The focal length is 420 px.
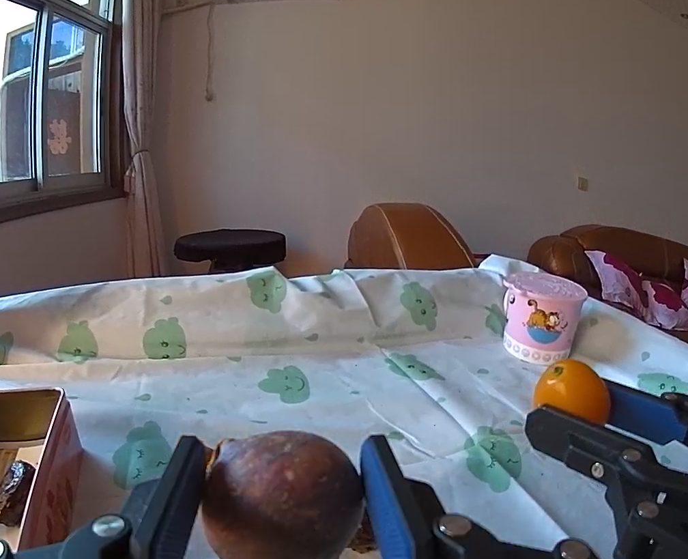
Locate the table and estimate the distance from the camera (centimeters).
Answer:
(295,323), 42.7 centimeters

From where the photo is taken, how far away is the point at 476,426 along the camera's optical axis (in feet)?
0.959

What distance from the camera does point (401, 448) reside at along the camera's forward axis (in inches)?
10.77

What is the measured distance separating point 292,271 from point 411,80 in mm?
1437

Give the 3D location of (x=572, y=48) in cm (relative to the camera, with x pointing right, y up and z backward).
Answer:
(166.5, 168.0, -231.6)

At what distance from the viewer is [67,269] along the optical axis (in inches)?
62.64

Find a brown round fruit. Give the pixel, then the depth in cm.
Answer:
[280,505], 9.1 cm

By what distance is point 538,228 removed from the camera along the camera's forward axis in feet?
8.566

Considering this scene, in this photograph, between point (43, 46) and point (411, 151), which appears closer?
point (43, 46)

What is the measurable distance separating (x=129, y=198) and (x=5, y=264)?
1033mm

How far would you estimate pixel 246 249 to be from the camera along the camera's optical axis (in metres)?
2.046

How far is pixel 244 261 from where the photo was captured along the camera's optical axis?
82.22 inches

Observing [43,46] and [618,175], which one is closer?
[43,46]

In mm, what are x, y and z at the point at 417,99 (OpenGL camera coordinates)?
(478, 1115, -2399)

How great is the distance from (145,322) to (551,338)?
0.430 meters

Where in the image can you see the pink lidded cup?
[544, 316]

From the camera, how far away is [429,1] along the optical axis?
2.235m

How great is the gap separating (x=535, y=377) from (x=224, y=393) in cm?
31.0

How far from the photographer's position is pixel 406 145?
2.469m
